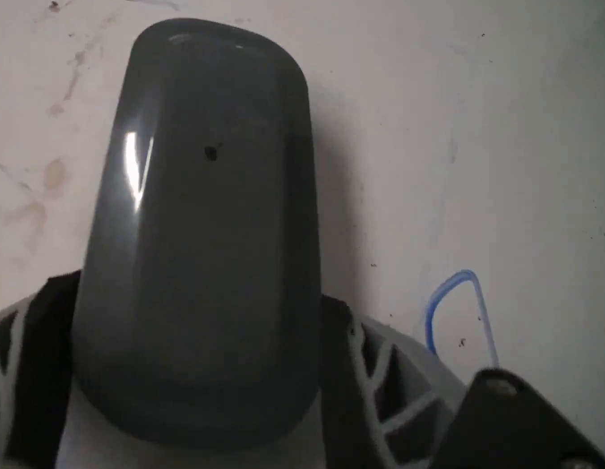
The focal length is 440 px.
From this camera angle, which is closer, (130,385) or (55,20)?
(130,385)

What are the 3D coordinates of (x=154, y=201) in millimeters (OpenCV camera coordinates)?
(-33, -7, 96)

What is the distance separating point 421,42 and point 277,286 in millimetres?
176

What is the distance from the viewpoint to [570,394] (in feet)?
0.563

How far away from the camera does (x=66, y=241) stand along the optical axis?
0.112 meters

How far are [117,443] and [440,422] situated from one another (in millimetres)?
73

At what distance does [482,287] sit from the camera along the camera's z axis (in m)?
0.172

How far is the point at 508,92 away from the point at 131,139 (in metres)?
0.209

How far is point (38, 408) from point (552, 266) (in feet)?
0.645

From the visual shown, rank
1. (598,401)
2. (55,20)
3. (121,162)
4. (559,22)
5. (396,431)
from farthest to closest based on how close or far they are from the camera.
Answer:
(559,22) → (598,401) → (55,20) → (121,162) → (396,431)

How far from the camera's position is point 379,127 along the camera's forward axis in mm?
184

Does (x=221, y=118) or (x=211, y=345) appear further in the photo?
(x=221, y=118)

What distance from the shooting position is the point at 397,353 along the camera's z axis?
0.314 feet

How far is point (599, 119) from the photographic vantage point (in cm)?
27.2

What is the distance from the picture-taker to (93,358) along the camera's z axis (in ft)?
0.268

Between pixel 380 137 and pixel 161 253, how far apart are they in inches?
4.61

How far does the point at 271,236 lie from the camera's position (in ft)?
0.345

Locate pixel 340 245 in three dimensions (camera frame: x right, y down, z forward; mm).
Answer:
(13, 4, 152)

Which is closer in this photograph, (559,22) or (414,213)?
(414,213)

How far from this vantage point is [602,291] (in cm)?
20.4

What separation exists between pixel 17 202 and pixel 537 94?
0.264m

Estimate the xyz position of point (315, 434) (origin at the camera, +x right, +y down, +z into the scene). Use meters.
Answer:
(0.005, 0.055, 0.124)

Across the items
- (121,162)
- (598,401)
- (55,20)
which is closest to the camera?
(121,162)
